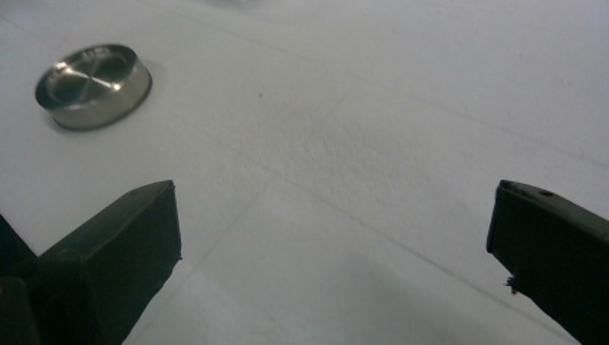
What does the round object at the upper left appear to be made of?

The round object appears to be made of metal.

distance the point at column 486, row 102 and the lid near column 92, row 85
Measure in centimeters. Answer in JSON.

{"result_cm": 25.9}

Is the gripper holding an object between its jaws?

No, it is not.

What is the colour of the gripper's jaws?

The gripper's jaws are black.

